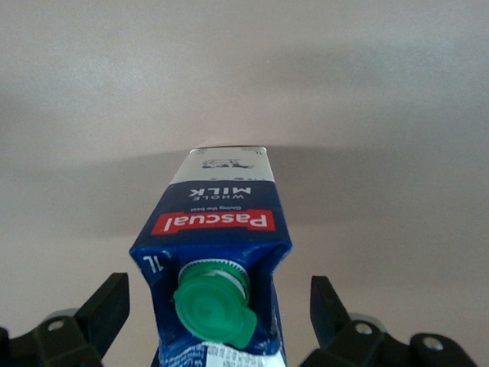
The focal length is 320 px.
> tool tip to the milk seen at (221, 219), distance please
0.043 meters
